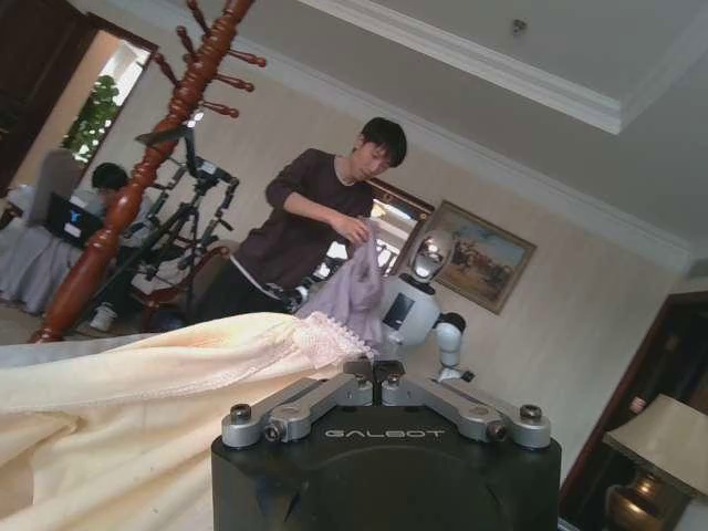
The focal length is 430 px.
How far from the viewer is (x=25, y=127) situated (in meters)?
4.228

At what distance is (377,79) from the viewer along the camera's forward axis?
3289 mm

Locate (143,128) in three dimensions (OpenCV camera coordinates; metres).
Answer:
(-1.957, -1.323, 4.077)

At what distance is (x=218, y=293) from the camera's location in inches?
71.74

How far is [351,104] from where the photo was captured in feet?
12.203

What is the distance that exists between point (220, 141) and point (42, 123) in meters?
2.029

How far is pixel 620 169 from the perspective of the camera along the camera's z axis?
2708 millimetres

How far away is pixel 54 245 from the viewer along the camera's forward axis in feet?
8.169

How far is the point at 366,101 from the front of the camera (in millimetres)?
3687

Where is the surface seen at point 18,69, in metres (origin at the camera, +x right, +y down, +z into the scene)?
(-3.044, -1.831, 3.943)

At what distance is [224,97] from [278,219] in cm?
274.0

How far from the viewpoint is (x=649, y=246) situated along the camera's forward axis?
10.446 feet

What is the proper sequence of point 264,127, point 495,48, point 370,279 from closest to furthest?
point 370,279 → point 495,48 → point 264,127

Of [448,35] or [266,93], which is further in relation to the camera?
[266,93]

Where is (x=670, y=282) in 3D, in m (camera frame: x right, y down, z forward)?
(2.339, 0.104, 3.132)

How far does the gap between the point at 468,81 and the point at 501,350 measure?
6.338 ft

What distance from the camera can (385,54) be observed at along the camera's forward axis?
2.896 meters

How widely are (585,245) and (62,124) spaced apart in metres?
5.203

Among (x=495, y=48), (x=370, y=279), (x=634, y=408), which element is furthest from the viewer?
(x=634, y=408)

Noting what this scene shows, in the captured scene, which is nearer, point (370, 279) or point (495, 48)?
point (370, 279)

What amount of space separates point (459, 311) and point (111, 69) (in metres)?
4.372

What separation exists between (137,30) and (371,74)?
2579 millimetres

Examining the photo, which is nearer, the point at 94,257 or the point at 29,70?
the point at 94,257
